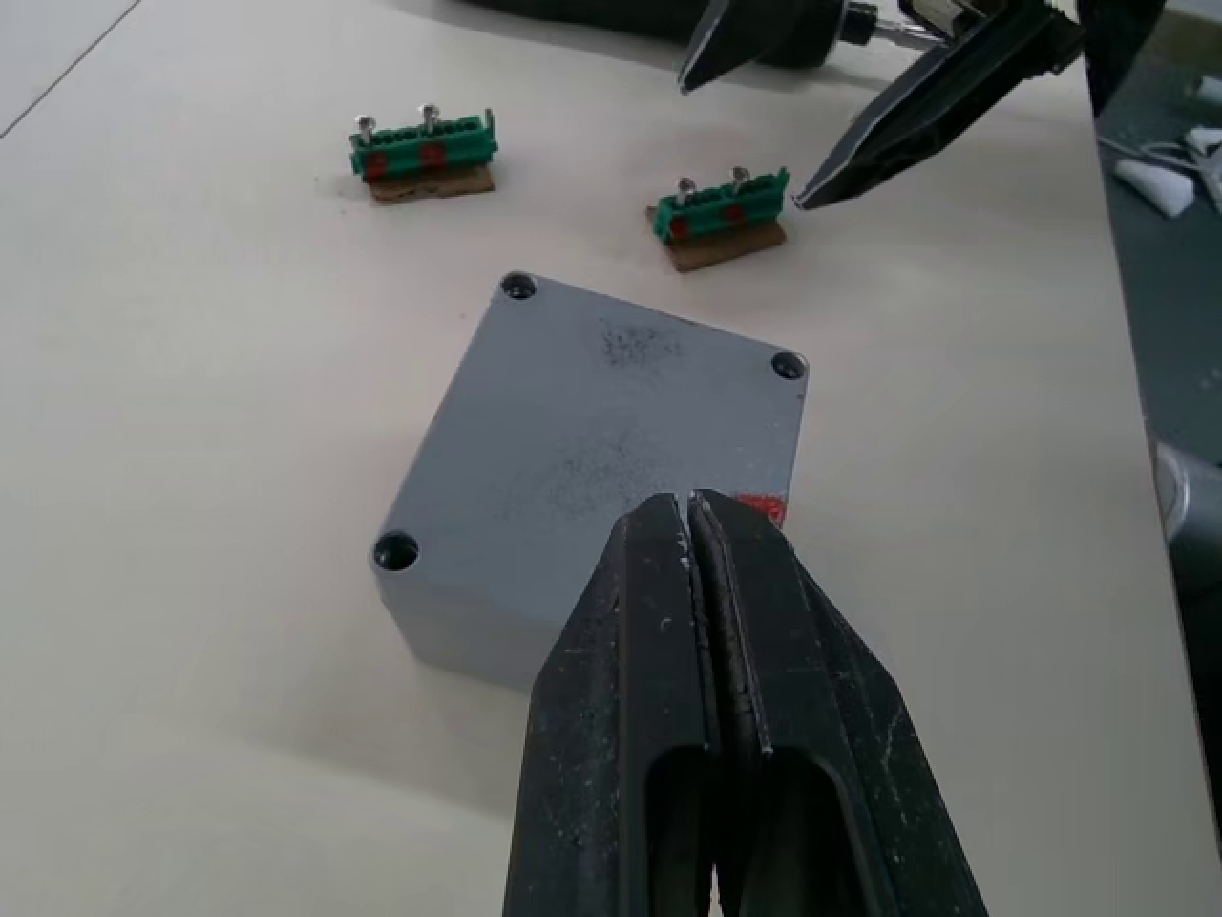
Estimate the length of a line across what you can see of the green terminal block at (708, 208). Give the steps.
Actual size: about 4.2 cm
Opposite edges: (653, 221), (783, 191)
Apparent size = sqrt((783 - 653)^2 + (221 - 191)^2) = 133 px
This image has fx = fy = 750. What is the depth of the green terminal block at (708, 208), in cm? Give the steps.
Depth = focal length * actual size / apparent size = 750 * 4.2 / 133 = 23.7 cm
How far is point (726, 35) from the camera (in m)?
0.25
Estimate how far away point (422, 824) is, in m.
0.14
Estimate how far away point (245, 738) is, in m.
0.15
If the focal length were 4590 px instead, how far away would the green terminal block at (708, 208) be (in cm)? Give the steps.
Depth = focal length * actual size / apparent size = 4590 * 4.2 / 133 = 144.9 cm
